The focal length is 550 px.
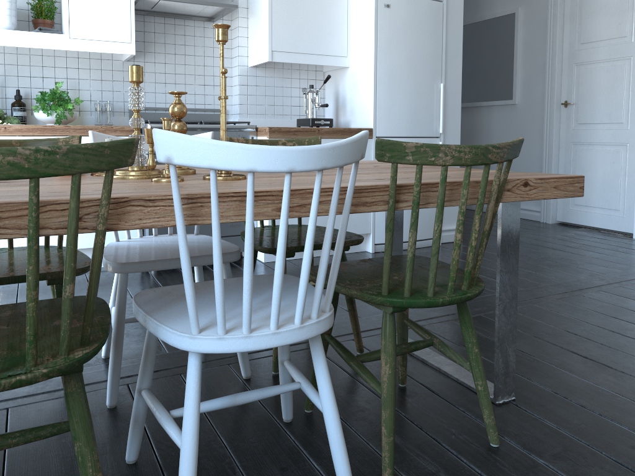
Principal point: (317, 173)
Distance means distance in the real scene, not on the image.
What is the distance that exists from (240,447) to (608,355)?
1454 millimetres

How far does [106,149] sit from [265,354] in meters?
1.37

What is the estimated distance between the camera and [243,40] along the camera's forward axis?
13.2 feet

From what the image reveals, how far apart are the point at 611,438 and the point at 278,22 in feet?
10.0

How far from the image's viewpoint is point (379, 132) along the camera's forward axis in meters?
3.81

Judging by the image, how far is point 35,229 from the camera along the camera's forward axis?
86 centimetres

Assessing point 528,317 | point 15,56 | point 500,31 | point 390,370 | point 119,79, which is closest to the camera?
point 390,370

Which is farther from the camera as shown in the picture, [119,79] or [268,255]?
[119,79]

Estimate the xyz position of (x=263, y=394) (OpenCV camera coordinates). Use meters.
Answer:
(-0.13, 0.54, 1.33)

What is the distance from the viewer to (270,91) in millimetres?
4157

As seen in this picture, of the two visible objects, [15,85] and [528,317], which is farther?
[15,85]

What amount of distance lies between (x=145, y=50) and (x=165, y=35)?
18 centimetres

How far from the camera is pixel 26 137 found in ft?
10.2

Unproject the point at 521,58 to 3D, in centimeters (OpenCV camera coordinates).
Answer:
(203, -114, 545)

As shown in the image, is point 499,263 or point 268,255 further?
point 268,255

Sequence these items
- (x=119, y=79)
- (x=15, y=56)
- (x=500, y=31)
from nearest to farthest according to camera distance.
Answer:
(x=15, y=56), (x=119, y=79), (x=500, y=31)

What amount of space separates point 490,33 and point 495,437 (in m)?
5.02

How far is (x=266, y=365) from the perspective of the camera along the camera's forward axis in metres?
1.96

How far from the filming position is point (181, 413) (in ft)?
4.06

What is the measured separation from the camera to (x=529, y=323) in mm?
2428

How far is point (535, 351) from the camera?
2118 mm

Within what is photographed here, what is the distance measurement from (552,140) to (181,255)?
4793 mm

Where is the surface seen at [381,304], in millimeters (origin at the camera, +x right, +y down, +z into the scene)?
(154, 318, 1324)
